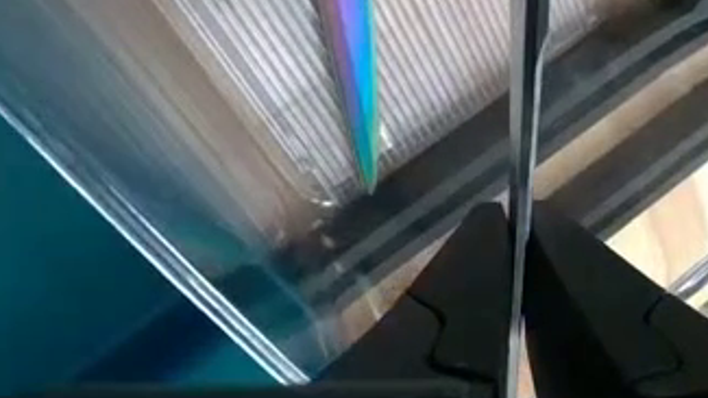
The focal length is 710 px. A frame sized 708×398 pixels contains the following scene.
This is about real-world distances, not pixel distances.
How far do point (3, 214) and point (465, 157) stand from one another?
13.8 cm

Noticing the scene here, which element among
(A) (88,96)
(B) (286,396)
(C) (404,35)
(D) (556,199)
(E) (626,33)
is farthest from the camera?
(D) (556,199)

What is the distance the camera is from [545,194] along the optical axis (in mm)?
265

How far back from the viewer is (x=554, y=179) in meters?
0.262

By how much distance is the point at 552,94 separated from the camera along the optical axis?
241 mm

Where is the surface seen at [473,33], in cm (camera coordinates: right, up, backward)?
(4.0, 5.6, -23.2)

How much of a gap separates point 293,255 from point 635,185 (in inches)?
5.29

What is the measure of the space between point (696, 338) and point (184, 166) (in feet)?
0.576

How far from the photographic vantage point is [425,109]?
23.9cm

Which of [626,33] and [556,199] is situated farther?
[556,199]

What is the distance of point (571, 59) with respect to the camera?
244 millimetres

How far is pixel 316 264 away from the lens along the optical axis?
0.788ft

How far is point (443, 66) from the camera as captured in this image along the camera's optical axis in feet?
0.766

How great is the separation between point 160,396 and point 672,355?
4.3 cm

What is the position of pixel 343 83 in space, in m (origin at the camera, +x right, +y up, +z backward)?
(-0.003, 0.036, -0.221)

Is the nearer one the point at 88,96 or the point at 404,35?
the point at 88,96

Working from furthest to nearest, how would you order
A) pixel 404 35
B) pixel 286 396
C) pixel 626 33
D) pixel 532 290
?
pixel 626 33 → pixel 404 35 → pixel 532 290 → pixel 286 396

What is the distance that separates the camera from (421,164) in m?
0.244

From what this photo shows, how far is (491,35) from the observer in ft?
0.770

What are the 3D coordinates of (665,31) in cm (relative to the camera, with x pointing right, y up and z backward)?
(11.3, 6.1, -24.1)

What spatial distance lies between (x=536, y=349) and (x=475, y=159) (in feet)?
0.515

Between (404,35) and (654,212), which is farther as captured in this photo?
(654,212)

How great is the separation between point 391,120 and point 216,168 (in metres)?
0.057
